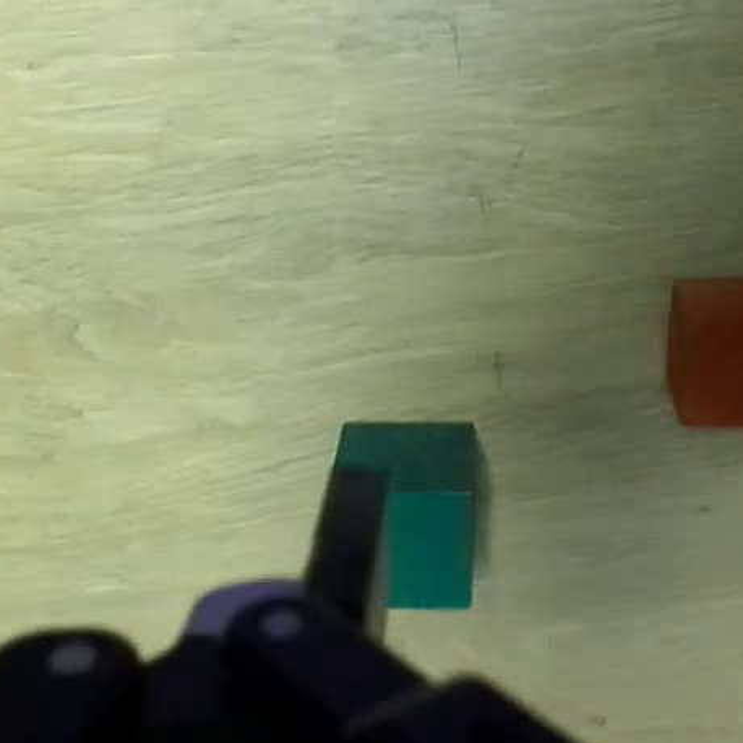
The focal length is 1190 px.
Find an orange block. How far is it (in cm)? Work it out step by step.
Position in the image: (735, 352)
Edges: (735, 278), (735, 427)
Apparent size = 427 - 278 = 149 px
Real size ≈ 5.2 cm
Depth = focal length × real size / apparent size = 1190 × 5.2 / 149 = 41.5 cm
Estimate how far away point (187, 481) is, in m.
0.46
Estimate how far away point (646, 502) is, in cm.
46.5
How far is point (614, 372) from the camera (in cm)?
43.9
